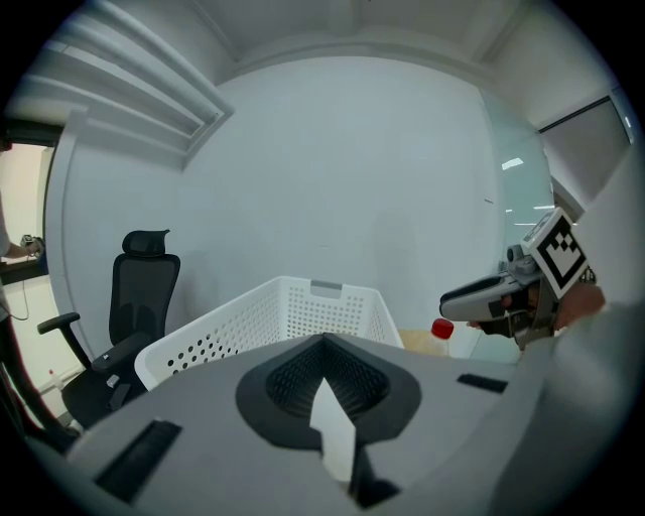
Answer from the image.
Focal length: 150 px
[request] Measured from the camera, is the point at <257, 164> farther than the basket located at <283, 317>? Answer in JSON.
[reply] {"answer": true}
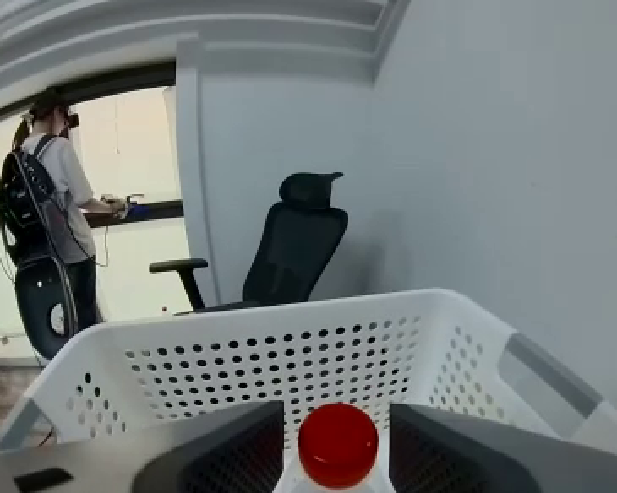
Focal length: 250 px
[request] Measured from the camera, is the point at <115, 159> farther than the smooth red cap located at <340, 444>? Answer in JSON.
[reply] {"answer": true}
